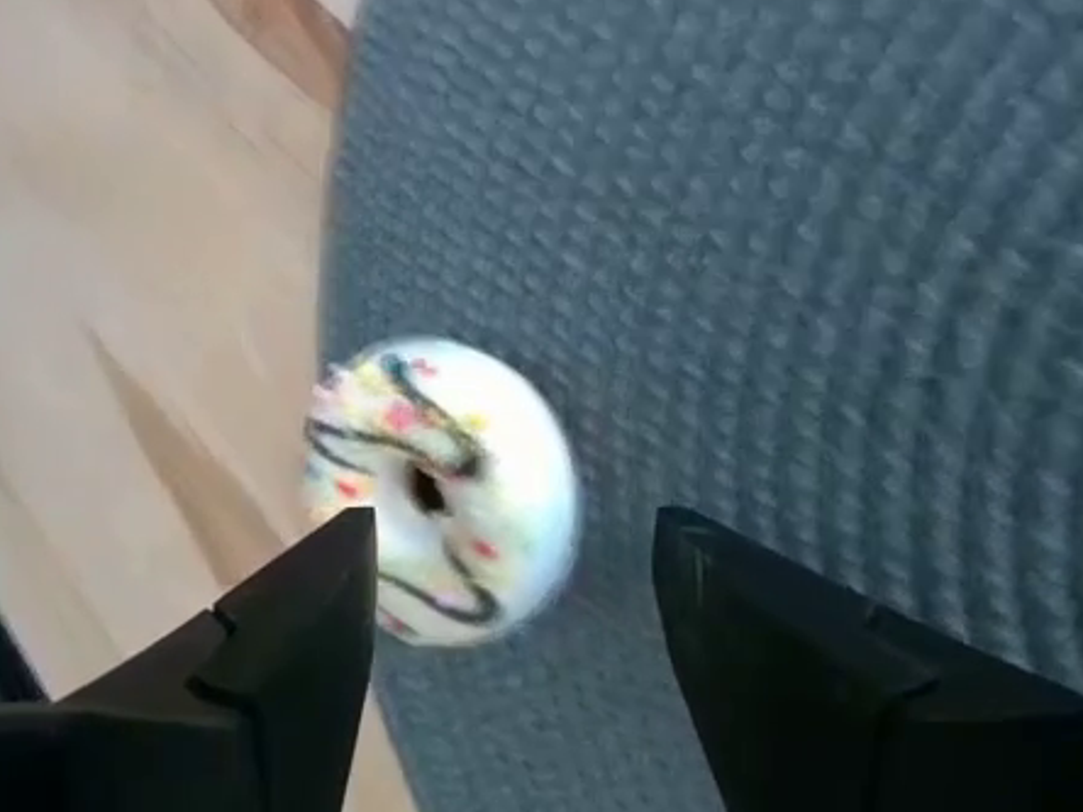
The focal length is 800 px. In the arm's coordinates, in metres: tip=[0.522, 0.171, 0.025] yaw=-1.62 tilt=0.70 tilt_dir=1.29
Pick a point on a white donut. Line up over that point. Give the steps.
White donut: pixel (432, 432)
Spot straight below the gripper: (580, 508)
Error right in the picture ≈ -0.022 m
Error up in the picture ≈ 0.010 m
Picture right, in the arm's axes = (cos(yaw), sin(yaw)) = (cos(-1.62), sin(-1.62)) = (-0.049, -0.999)
Picture up, in the arm's axes = (-sin(yaw), cos(yaw)) = (0.999, -0.049)
Move = error right * picture right + error up * picture up = -0.022 * (-0.049, -0.999) + 0.010 * (0.999, -0.049) = (0.011, 0.021) m
Goal = tip + move = (0.522, 0.171) + (0.011, 0.021) = (0.533, 0.192) m
Distance to move = sqrt(0.011^2 + 0.021^2) = 0.024 m
Lined up before moving (within 0.02 m)? 0.024 >= 0.02, so no
